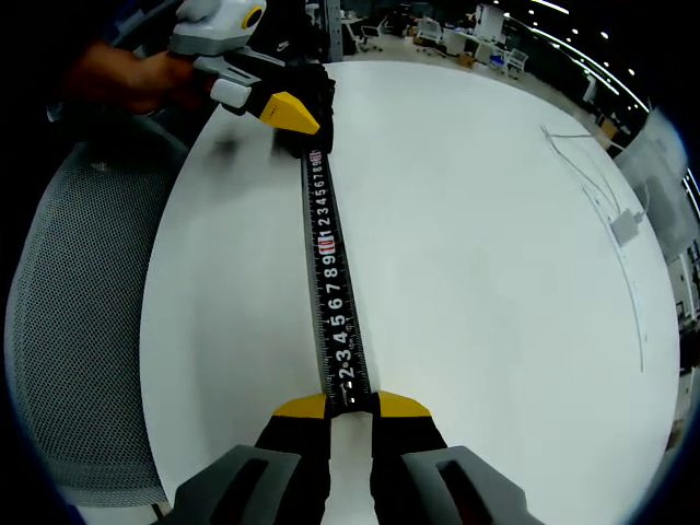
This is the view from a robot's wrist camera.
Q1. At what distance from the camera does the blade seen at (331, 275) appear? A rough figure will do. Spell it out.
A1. Thirteen centimetres

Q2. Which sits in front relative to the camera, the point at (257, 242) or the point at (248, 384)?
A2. The point at (248, 384)

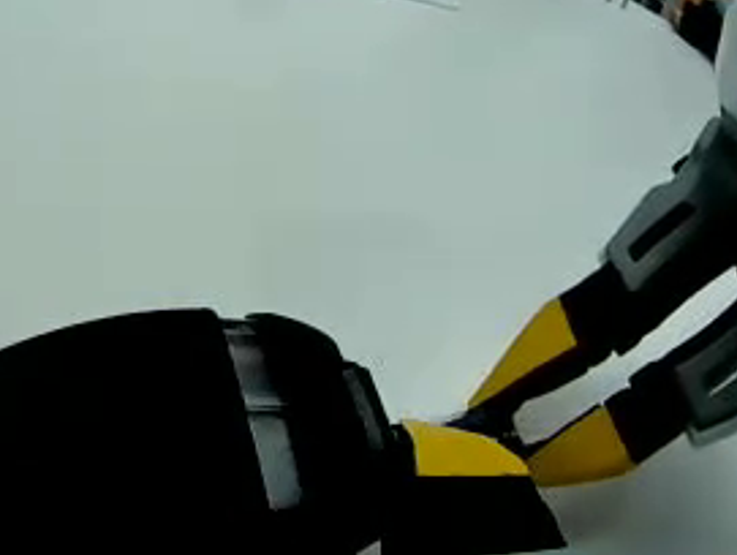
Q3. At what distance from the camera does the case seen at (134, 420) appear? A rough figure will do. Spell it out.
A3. Seven centimetres

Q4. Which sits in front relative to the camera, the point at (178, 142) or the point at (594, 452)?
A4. The point at (594, 452)

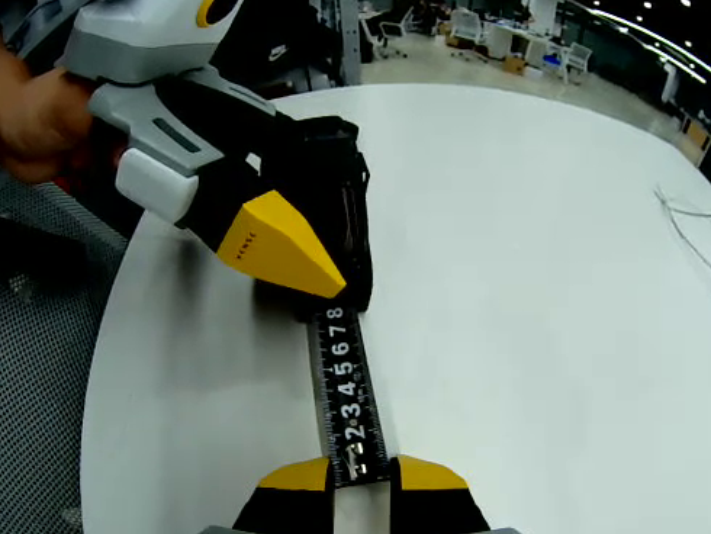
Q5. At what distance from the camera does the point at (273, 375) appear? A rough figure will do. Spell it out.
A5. Fourteen centimetres

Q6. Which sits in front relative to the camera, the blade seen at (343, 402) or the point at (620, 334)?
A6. The blade seen at (343, 402)

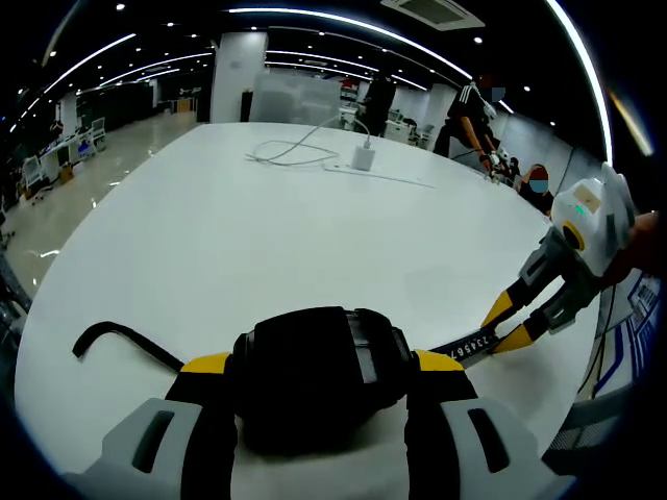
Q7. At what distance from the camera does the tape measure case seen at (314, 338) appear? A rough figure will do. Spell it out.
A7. Seven centimetres

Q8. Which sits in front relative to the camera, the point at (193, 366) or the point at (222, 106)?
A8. The point at (193, 366)

